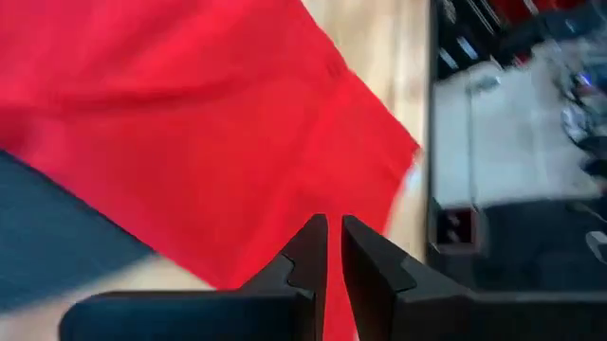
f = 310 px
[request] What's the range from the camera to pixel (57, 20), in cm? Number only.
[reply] 14.5
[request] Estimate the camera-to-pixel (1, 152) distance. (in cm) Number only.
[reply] 12.4
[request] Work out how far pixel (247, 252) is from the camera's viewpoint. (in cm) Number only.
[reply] 18.2
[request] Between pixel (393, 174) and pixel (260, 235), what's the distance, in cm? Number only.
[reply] 16.6
